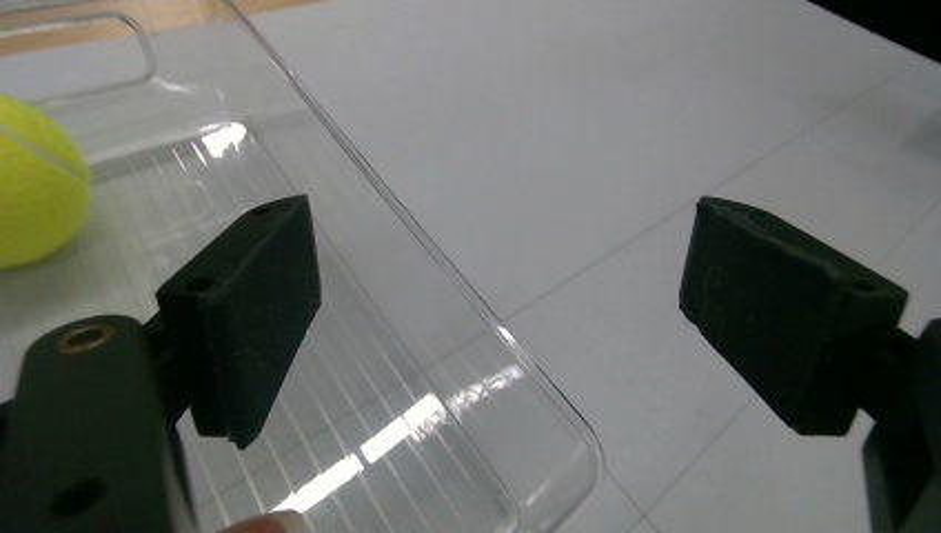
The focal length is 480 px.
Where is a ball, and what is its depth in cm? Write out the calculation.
Location: (34, 185)
Edges: (45, 114), (45, 256)
Size in pixels = 256 - 114 = 142 px
Real size ≈ 5.3 cm
Distance = focal length × real size / size in pixels = 480 × 5.3 / 142 = 17.9 cm
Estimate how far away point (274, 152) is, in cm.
24.1
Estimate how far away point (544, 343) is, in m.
0.200
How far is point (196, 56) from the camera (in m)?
0.282
